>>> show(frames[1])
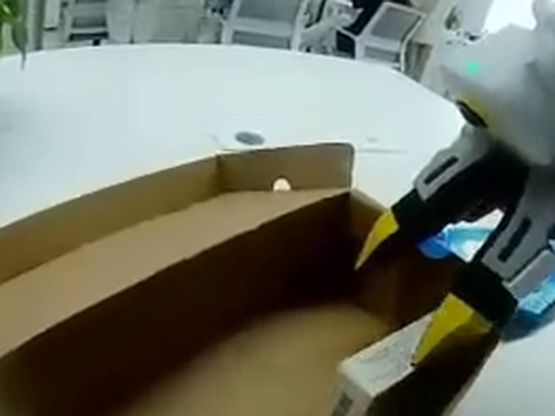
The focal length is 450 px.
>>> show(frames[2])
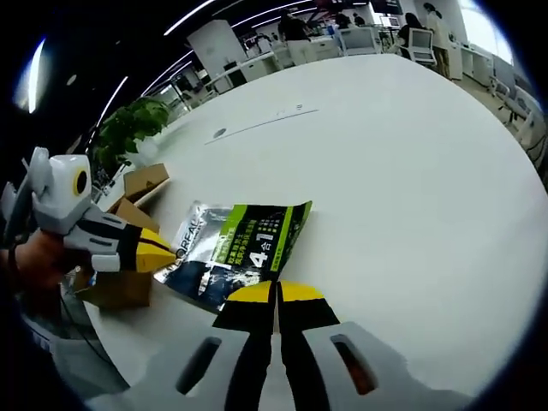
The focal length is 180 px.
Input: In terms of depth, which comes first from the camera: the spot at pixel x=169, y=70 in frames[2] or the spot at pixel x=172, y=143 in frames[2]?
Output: For the spot at pixel x=169, y=70 in frames[2] versus the spot at pixel x=172, y=143 in frames[2], closer to the camera is the spot at pixel x=172, y=143 in frames[2].
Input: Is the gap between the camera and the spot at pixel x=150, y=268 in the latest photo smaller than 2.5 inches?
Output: No
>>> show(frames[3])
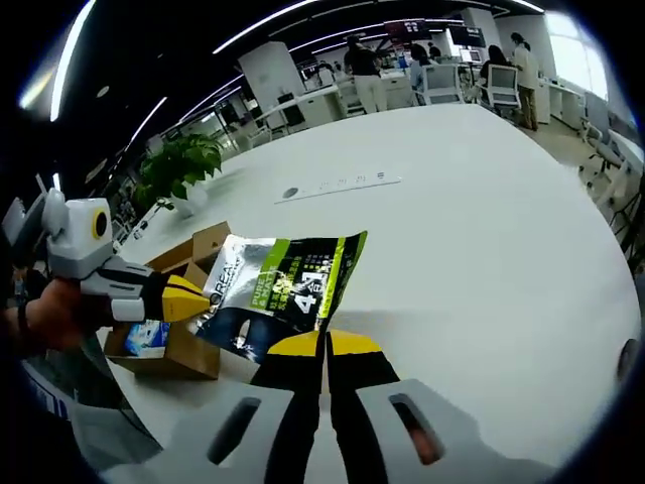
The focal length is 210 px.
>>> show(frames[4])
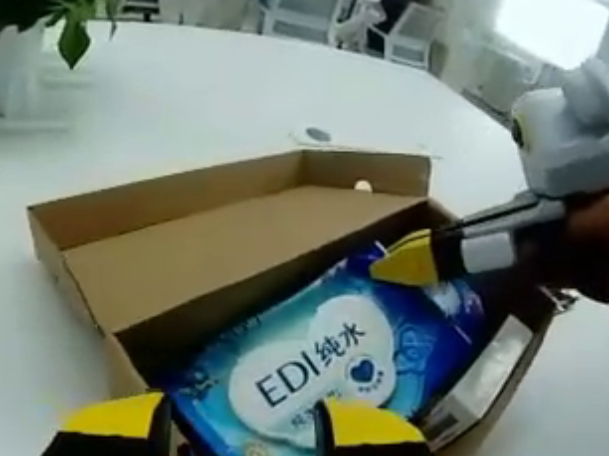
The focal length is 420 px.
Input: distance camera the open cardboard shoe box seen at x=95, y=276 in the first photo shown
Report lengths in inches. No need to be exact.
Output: Looking through the camera, the open cardboard shoe box seen at x=95, y=276 in the first photo shown is about 10 inches away.
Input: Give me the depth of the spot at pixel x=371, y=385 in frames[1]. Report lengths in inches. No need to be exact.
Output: From the lens, the spot at pixel x=371, y=385 in frames[1] is about 8 inches away.
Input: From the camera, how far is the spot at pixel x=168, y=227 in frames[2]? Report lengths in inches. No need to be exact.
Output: The estimated depth of the spot at pixel x=168, y=227 in frames[2] from the camera is 11 inches.
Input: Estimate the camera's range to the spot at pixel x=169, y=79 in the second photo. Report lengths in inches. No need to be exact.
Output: From the lens, the spot at pixel x=169, y=79 in the second photo is about 159 inches away.
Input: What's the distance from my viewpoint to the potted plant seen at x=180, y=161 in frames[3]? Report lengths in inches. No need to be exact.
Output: The estimated depth of the potted plant seen at x=180, y=161 in frames[3] from the camera is 22 inches.
